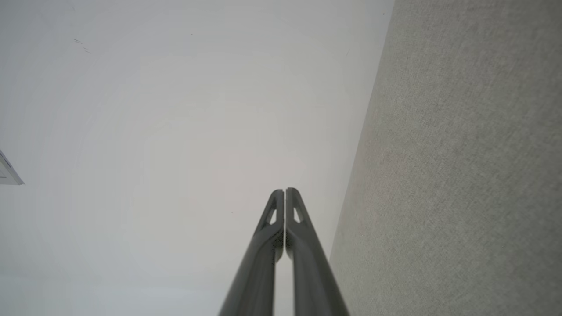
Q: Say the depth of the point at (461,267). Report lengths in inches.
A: 6.3 in
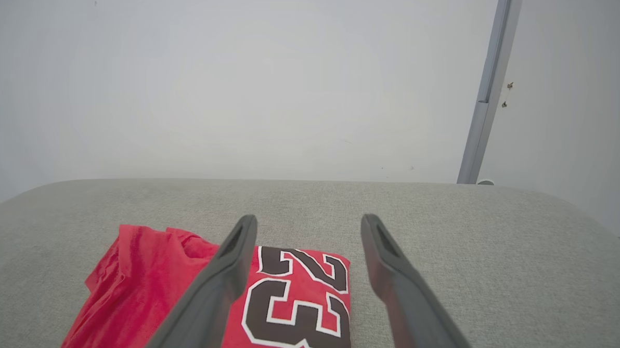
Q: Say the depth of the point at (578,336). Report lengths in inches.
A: 7.6 in
